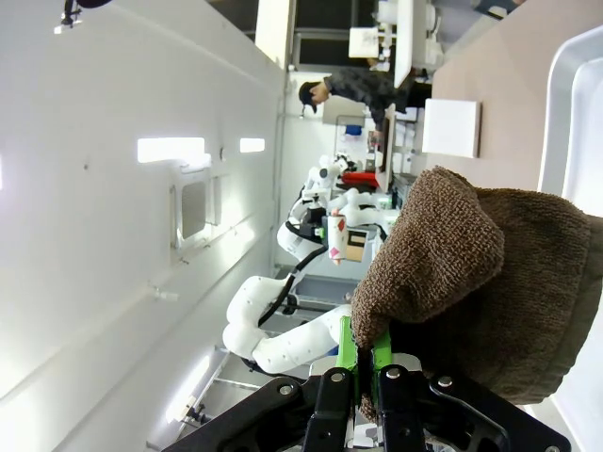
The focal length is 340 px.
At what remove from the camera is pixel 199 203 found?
10.928 feet

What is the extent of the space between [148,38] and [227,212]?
7.707 ft

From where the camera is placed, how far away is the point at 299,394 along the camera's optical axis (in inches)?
3.75

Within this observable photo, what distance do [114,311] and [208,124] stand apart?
82.13 inches

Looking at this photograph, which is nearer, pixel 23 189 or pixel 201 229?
pixel 23 189

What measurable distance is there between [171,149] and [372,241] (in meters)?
1.988

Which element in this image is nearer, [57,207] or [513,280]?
[513,280]

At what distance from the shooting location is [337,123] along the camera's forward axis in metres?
5.995

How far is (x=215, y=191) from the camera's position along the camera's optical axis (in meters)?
3.688

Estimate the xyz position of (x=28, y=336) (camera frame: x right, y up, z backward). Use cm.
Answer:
(-139.3, -52.4, -134.9)

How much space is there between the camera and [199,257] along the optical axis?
3.421 meters

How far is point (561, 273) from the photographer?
112 millimetres

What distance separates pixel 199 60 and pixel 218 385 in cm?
342.1

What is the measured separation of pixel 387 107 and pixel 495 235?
2331 mm

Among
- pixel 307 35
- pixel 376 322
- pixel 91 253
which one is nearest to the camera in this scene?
pixel 376 322

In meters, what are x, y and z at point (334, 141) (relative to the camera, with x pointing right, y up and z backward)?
(0.708, 1.724, -6.084)

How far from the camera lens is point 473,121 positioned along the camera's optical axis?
537mm

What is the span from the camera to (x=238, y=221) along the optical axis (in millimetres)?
4509

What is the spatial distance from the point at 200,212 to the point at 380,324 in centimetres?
342.4

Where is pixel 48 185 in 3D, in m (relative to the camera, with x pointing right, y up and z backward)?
(-1.303, 0.265, -1.470)

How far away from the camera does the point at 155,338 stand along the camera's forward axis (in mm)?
2677

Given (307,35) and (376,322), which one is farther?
(307,35)

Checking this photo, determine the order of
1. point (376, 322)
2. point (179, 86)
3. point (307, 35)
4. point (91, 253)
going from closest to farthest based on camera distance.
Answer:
point (376, 322) < point (91, 253) < point (179, 86) < point (307, 35)
